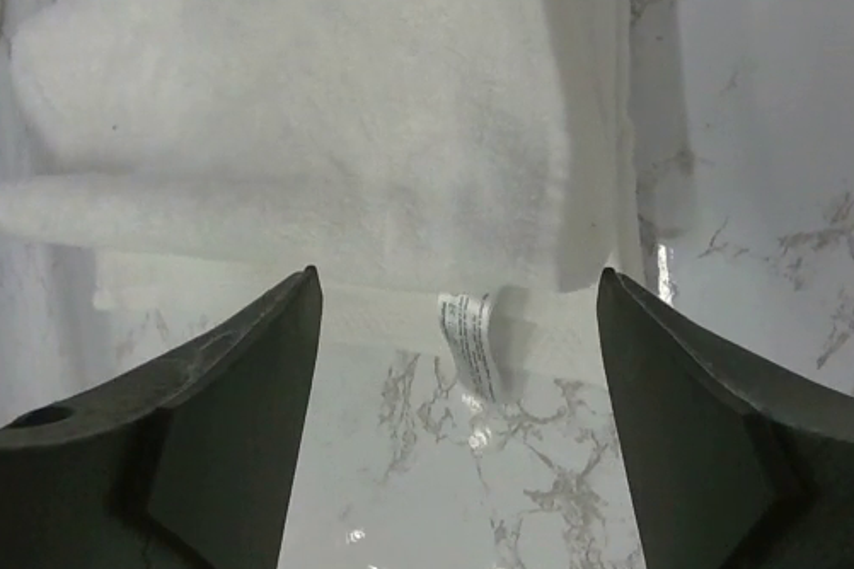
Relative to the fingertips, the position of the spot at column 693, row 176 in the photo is higher.
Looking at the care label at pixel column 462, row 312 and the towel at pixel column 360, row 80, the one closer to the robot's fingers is the care label.
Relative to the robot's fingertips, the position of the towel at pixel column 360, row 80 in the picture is higher.
